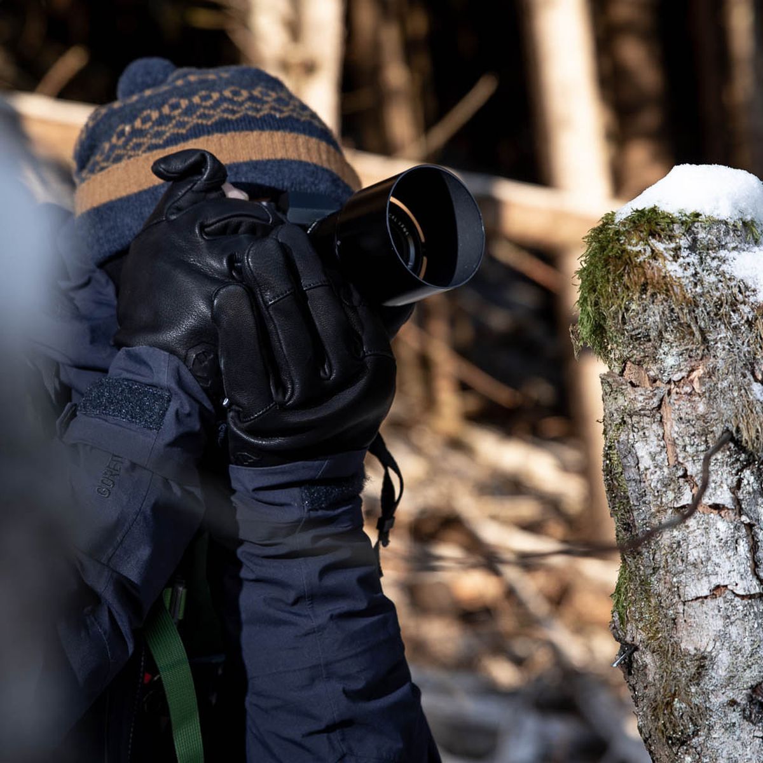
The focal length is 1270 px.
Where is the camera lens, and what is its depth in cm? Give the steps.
Pixel: (407, 238)
Opposite edges: (393, 198), (420, 277)
Apparent size = √((420 − 393)² + (277 − 198)²) = 83 px
True size ≈ 6.6 cm
Distance = focal length × true size ÷ apparent size = 1270 × 6.6 ÷ 83 = 101.0 cm
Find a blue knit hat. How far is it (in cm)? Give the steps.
Pixel: (195, 122)
Opposite edges: (76, 163), (323, 124)
Apparent size = √((323 − 76)² + (163 − 124)²) = 250 px
True size ≈ 21.9 cm
Distance = focal length × true size ÷ apparent size = 1270 × 21.9 ÷ 250 = 111.3 cm
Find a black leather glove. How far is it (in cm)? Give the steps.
Pixel: (185, 263)
Opposite edges: (167, 350), (208, 153)
Apparent size = √((208 − 167)² + (350 − 153)²) = 201 px
True size ≈ 15.0 cm
Distance = focal length × true size ÷ apparent size = 1270 × 15.0 ÷ 201 = 94.8 cm
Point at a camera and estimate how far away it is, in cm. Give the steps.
Pixel: (398, 234)
Opposite edges: (287, 217), (484, 240)
Apparent size = √((484 − 287)² + (240 − 217)²) = 198 px
True size ≈ 15.3 cm
Distance = focal length × true size ÷ apparent size = 1270 × 15.3 ÷ 198 = 98.1 cm
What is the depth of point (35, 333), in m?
1.008
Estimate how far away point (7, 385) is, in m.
0.945
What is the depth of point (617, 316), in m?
0.829
